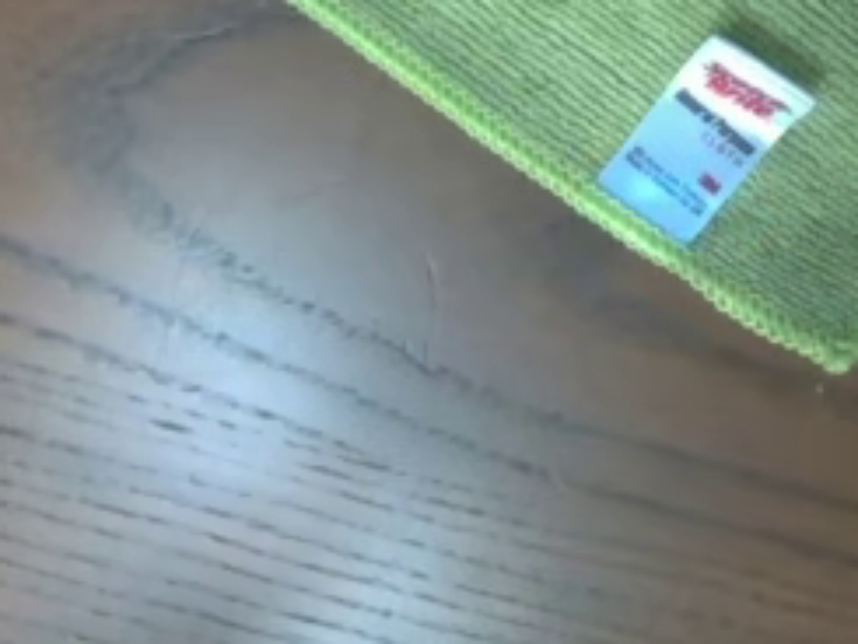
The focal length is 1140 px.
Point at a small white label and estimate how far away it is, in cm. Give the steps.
Position in the image: (726, 110)
Edge pixels: (644, 216), (762, 69)
Apparent size = √((762 − 644)² + (216 − 69)²) = 189 px
Actual size ≈ 3.4 cm
Distance = focal length × actual size / apparent size = 1140 × 3.4 / 189 = 20.5 cm
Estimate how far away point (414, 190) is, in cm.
21.8
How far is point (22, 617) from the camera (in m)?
0.251
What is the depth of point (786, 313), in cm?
20.8
